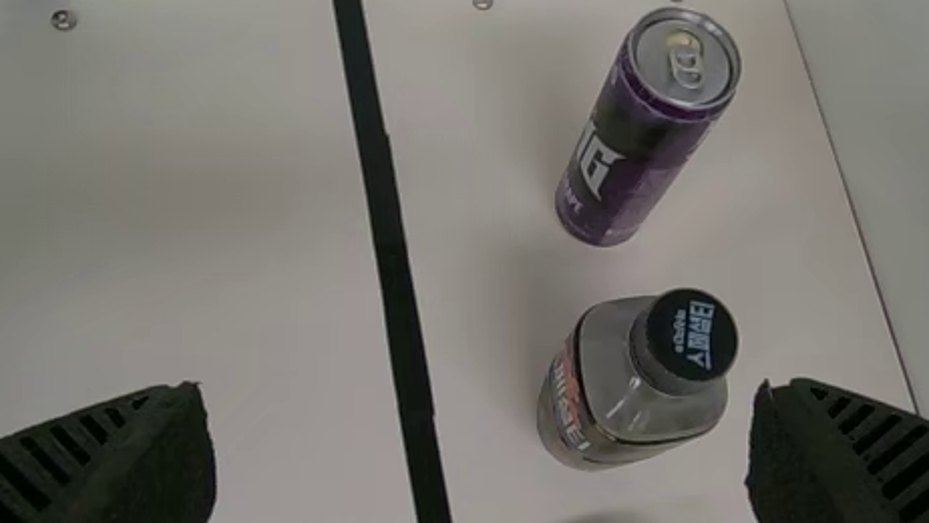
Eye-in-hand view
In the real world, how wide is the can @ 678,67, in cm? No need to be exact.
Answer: Close to 5 cm.
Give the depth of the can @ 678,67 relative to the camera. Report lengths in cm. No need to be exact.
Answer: It's roughly 36 cm from the lens.
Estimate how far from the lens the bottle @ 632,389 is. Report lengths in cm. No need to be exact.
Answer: I'd estimate 33 cm.
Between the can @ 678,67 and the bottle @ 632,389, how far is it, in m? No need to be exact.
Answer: Best guess: 0.15 m.
